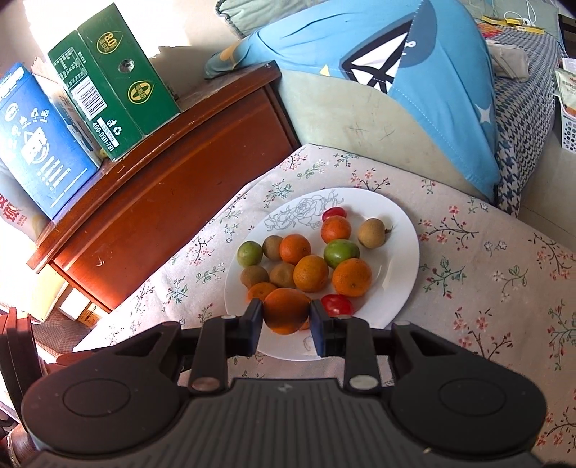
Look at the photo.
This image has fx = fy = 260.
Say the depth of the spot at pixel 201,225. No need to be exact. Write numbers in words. Forty-two centimetres.
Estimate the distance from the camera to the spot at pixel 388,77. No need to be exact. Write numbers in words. Twenty-one centimetres.
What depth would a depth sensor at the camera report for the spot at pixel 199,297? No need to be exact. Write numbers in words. Thirty-two centimetres.
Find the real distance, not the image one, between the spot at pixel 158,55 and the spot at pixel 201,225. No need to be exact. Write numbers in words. Fifty-four centimetres.
